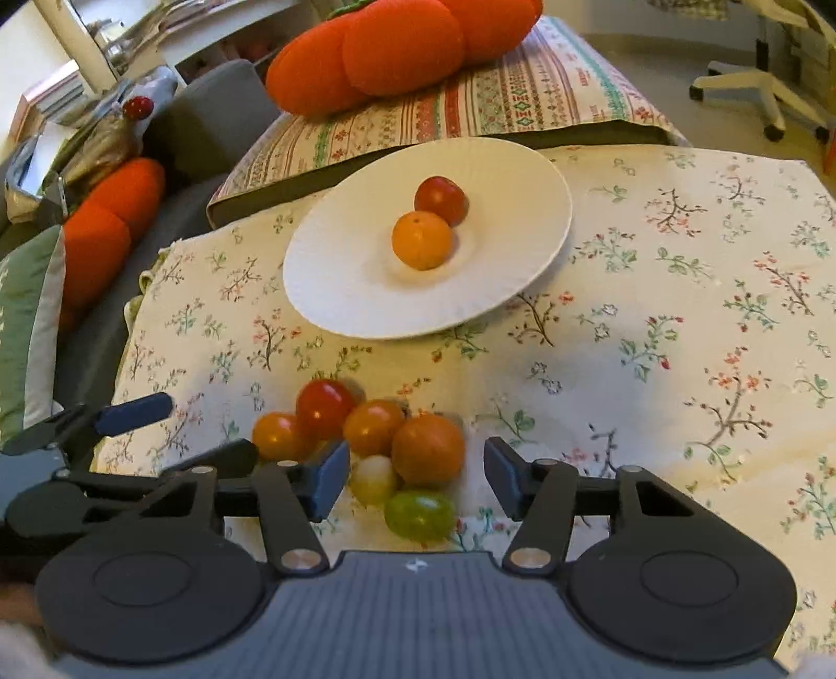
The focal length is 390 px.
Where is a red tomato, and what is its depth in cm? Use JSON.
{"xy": [323, 404], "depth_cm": 21.8}
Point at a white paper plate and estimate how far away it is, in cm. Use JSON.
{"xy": [346, 281], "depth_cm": 27.4}
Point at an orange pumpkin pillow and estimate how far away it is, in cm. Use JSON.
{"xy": [131, 191], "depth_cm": 41.5}
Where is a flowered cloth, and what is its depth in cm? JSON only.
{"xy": [674, 342], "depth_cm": 19.1}
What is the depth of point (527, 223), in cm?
24.1
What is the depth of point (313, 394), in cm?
22.2
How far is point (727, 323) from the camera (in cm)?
18.3
